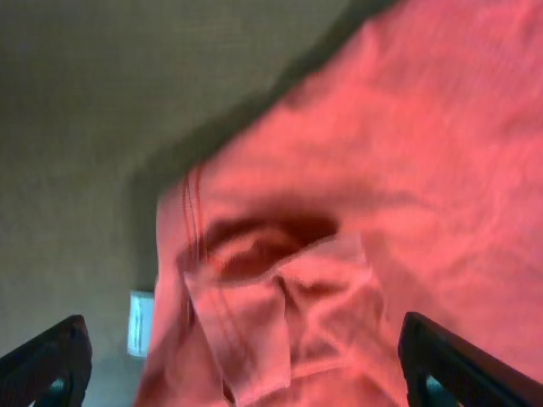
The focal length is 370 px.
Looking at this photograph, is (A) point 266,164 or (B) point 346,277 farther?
(A) point 266,164

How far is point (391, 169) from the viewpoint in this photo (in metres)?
0.210

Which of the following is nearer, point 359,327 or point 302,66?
point 359,327

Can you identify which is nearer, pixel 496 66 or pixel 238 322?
pixel 238 322

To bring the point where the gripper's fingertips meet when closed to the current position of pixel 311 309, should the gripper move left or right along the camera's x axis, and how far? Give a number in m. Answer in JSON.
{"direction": "right", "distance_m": 0.026}

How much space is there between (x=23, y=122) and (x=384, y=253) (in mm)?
218

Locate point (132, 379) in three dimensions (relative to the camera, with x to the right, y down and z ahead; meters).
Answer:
(-0.079, 0.100, 0.202)

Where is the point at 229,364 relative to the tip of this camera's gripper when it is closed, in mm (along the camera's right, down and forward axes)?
(-13, 42, 76)

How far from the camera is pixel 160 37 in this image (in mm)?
204

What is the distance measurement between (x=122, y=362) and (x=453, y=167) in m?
0.216

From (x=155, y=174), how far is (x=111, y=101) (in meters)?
0.049

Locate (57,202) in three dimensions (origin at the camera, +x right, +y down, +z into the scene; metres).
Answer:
(-0.122, 0.000, 0.201)

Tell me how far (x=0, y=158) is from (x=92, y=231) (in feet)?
0.221

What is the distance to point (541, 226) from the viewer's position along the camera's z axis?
0.214m

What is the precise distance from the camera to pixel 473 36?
213 millimetres

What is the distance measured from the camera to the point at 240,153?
0.667 ft

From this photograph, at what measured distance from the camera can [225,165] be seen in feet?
0.662

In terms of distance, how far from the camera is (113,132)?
0.203 metres

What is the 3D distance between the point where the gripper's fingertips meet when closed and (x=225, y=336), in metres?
0.085

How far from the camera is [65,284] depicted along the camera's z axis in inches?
7.89

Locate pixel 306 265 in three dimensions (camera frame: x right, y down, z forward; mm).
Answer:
(16, 30, 178)

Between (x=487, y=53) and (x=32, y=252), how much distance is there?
0.923ft

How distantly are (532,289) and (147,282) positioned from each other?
217 millimetres

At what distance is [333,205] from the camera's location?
0.679 ft

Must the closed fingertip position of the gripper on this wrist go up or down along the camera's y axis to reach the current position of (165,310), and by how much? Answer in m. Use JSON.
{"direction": "down", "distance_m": 0.021}
